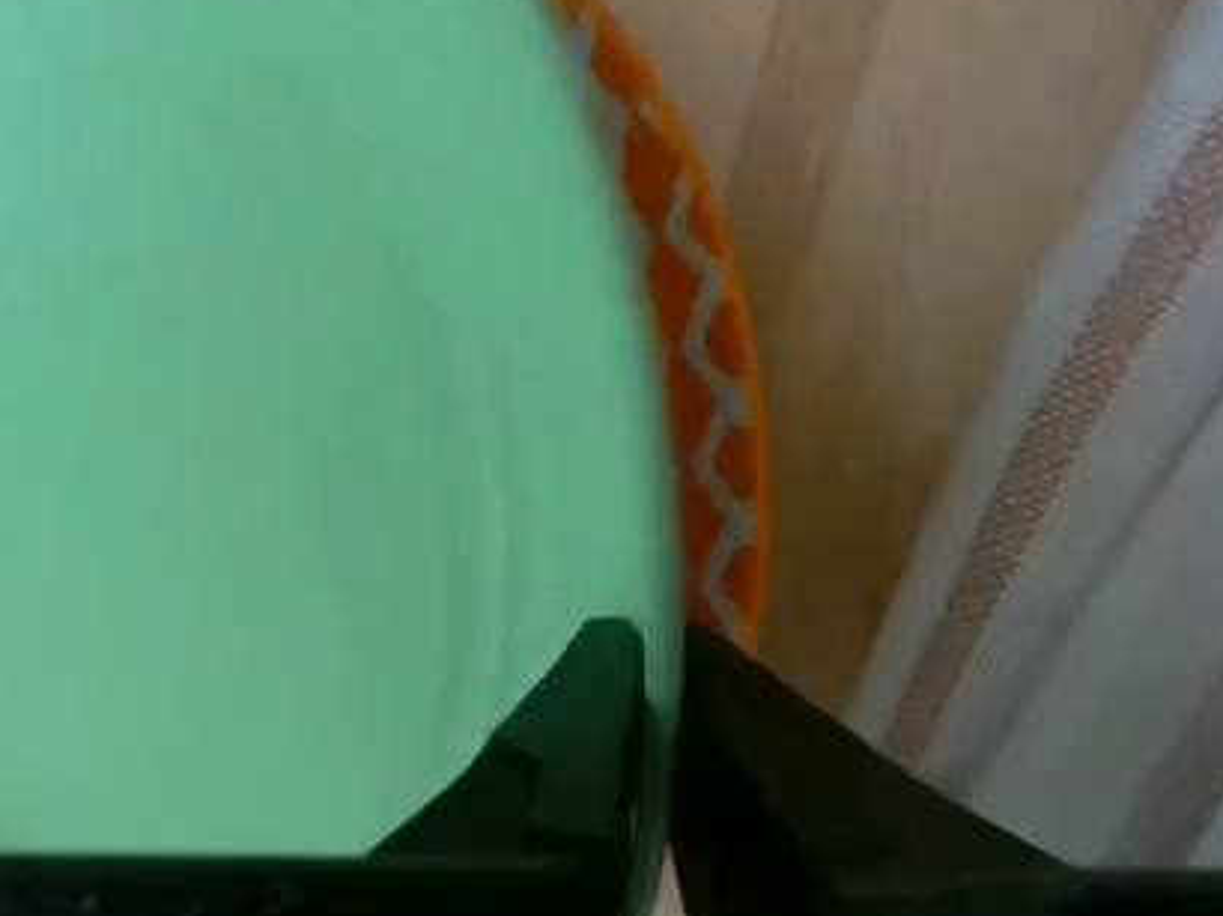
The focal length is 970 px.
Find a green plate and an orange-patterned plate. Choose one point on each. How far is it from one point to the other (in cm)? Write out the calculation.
Green plate: at (102, 407), depth ≈ 16.5 cm
Orange-patterned plate: at (714, 407), depth ≈ 13.2 cm
Gap in the image plane ≈ 9.8 cm
Depth gap = 16.5 - 13.2 = 3.3 cm
Total distance = √(gap in the image plane² + depth gap²) = √(9.8² + 3.3²) = 10.3 cm
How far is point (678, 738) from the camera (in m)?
0.090
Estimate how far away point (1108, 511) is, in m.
0.104
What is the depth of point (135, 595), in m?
0.168
